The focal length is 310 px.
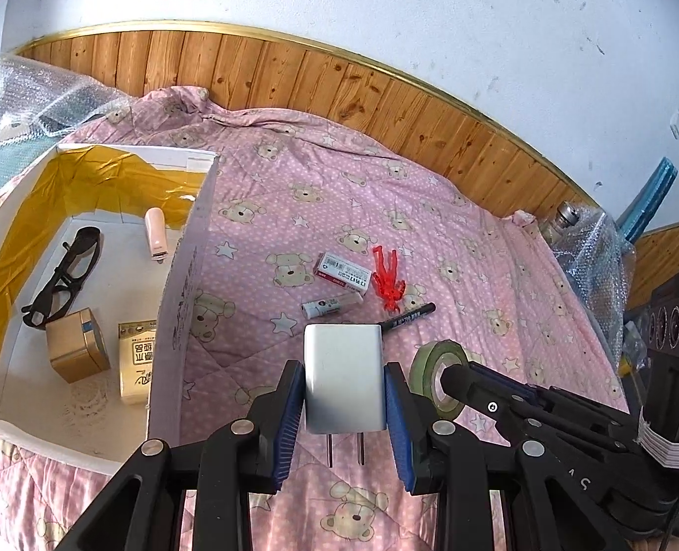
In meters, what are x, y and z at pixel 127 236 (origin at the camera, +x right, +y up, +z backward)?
(-0.268, 0.053, -0.316)

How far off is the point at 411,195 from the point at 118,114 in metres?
0.640

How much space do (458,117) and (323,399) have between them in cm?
68.6

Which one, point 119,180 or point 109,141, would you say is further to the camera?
point 109,141

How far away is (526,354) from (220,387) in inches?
18.61

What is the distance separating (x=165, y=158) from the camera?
0.912ft

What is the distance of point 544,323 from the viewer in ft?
1.711

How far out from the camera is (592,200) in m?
0.693

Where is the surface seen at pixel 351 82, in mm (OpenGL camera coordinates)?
(24, 405, -545)

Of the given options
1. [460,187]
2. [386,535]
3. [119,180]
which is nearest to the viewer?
[386,535]

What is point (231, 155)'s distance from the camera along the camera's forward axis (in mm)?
483

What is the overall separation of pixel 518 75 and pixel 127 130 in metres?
0.822

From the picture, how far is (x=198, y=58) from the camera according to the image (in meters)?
0.478

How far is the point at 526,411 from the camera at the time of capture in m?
0.112

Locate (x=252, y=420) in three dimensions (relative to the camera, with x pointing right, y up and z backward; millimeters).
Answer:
(-26, -43, -81)

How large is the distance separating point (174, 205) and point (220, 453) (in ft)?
1.118

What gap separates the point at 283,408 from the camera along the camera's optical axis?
8.7 cm

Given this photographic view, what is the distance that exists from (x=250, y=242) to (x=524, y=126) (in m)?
0.685

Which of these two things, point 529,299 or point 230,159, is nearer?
point 230,159

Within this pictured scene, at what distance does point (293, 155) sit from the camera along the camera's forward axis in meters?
0.540

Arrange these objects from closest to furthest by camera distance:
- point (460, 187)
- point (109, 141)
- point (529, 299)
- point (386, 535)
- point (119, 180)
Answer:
point (386, 535), point (119, 180), point (109, 141), point (529, 299), point (460, 187)

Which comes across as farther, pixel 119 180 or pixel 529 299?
pixel 529 299

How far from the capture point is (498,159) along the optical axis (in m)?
0.651
